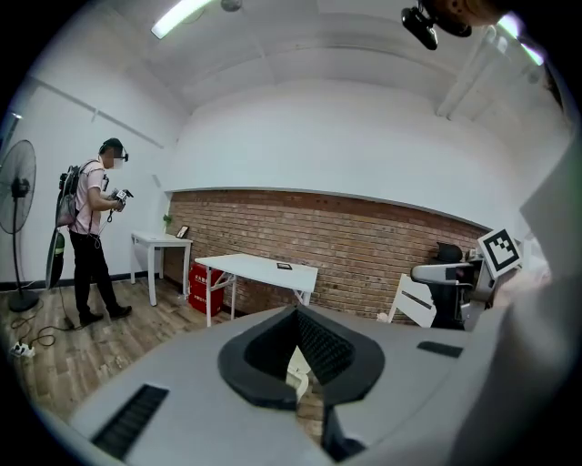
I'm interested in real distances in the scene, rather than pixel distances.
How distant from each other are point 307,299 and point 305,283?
0.113 m

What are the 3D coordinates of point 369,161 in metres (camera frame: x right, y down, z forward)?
(0.668, -0.640, 1.021)

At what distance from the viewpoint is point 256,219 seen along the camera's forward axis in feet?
4.495

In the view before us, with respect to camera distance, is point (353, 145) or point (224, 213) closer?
point (353, 145)

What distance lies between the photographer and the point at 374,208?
112.9cm

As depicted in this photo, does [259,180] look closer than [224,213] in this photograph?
Yes

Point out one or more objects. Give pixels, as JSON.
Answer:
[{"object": "standing fan", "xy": [18, 187]}]

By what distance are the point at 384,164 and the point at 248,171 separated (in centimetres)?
127.2

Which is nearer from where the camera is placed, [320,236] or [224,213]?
[320,236]

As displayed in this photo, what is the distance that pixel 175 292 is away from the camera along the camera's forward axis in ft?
4.739

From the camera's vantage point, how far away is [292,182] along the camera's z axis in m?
1.163

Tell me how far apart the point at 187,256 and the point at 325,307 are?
1743 mm

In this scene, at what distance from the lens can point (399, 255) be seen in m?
1.048

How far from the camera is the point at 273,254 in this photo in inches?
51.45

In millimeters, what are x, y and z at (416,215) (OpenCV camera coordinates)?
(1169, -184, 1027)

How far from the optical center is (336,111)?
109.7cm

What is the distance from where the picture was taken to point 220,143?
1.384 meters

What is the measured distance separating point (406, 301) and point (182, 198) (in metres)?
2.749
